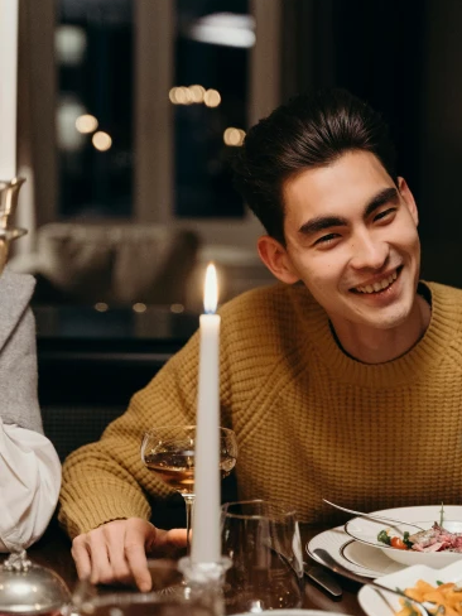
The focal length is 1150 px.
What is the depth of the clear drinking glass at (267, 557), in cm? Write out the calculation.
Edge pixels: (260, 500), (260, 611)
True span ≈ 10.2 cm
Span in the image = 611 - 500 = 111 px
Distance = focal length × true span / span in the image = 1150 × 10.2 / 111 = 105.7 cm
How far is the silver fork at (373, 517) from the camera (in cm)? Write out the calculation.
Edge pixels: (324, 503), (421, 531)
True span ≈ 13.2 cm
Span in the image = √((421 - 324)² + (531 - 503)²) = 101 px
Distance = focal length × true span / span in the image = 1150 × 13.2 / 101 = 150.3 cm
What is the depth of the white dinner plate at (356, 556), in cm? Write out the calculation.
Edge pixels: (306, 546), (406, 567)
True span ≈ 12.3 cm
Span in the image = √((406 - 306)² + (567 - 546)²) = 102 px
Distance = focal length × true span / span in the image = 1150 × 12.3 / 102 = 138.7 cm
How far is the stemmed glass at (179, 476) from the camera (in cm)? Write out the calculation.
Edge pixels: (189, 426), (188, 547)
True span ≈ 13.6 cm
Span in the image = √((189 - 188)² + (547 - 426)²) = 121 px
Distance = focal length × true span / span in the image = 1150 × 13.6 / 121 = 129.3 cm
